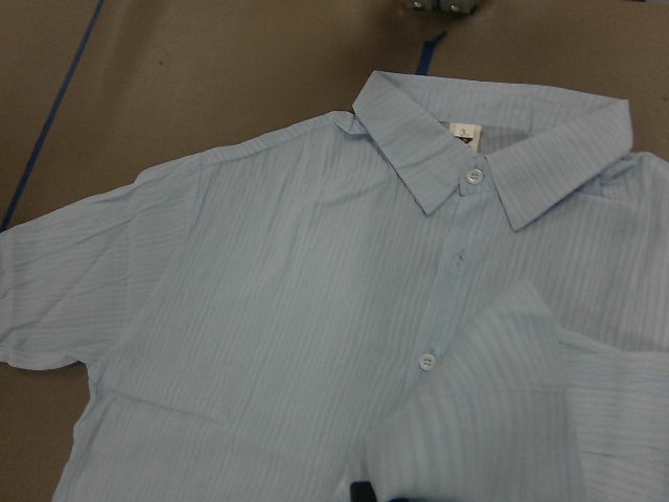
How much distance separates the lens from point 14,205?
1.732ft

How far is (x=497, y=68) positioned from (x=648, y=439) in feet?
0.967

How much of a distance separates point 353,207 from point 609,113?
0.205m

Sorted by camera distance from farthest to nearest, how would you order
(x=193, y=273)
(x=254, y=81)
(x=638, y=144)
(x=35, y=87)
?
(x=35, y=87) → (x=254, y=81) → (x=193, y=273) → (x=638, y=144)

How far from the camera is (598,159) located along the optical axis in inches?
13.73

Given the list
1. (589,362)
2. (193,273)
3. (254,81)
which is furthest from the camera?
(254,81)

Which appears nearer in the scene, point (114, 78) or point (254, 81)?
point (254, 81)

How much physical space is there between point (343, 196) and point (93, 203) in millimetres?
265

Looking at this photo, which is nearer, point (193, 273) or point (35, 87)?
point (193, 273)

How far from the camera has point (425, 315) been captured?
0.369 m

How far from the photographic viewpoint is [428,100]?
1.342ft

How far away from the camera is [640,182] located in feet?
1.126

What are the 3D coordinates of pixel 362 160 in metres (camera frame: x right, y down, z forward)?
(0.023, -0.077, 0.417)

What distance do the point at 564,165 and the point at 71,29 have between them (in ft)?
1.837

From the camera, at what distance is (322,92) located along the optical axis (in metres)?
0.445

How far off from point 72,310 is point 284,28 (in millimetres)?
344

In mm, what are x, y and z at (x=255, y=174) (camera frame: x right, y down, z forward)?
(-74, -69, 445)

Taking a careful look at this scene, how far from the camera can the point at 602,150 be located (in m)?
0.349

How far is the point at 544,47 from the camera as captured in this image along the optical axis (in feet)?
1.287

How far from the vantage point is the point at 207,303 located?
0.428 metres

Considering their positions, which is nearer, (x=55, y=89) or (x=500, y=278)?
(x=500, y=278)

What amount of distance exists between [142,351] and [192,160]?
0.605 ft

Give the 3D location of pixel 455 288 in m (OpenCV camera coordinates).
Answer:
(0.091, 0.029, 0.368)
